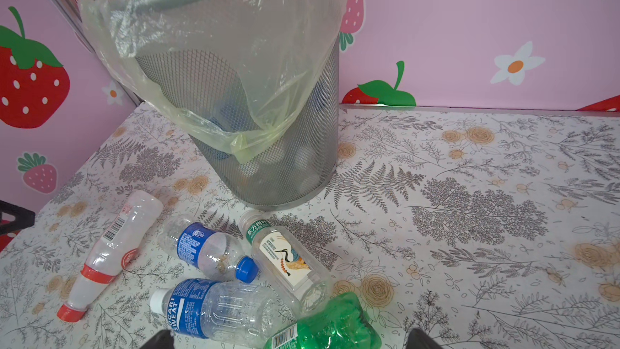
If you cut the photo vertically between the blue-capped bottle at (205,246) and the green bottle at (333,340), would the green bottle at (333,340) be on the left-hand piece? No.
Sorting by position in the frame with the highest in the image listed first, which of the blue-capped bottle at (205,246) or the green bottle at (333,340) comes first? The blue-capped bottle.
Suppose the green bottle at (333,340) was the goal and the gripper had been traveling to the left as the camera sees it. Has it stopped short or overshot? Overshot.
Rotating the image by a full turn, which half holds the blue-capped bottle at (205,246), left or right? Left.
